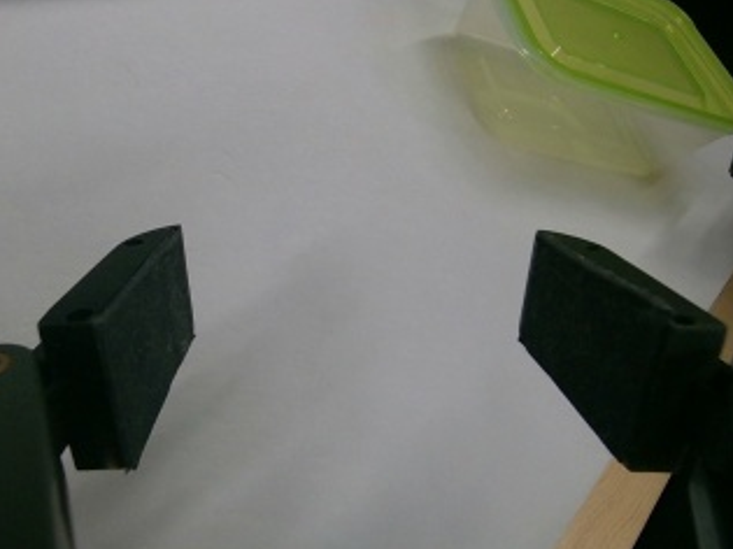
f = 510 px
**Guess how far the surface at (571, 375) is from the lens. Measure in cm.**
9.7 cm

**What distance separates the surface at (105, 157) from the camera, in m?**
0.157 m

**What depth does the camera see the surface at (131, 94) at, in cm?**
17.5 cm

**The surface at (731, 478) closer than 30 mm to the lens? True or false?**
false

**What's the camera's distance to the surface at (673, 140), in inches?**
11.9 in

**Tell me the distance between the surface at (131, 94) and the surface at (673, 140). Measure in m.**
0.290 m

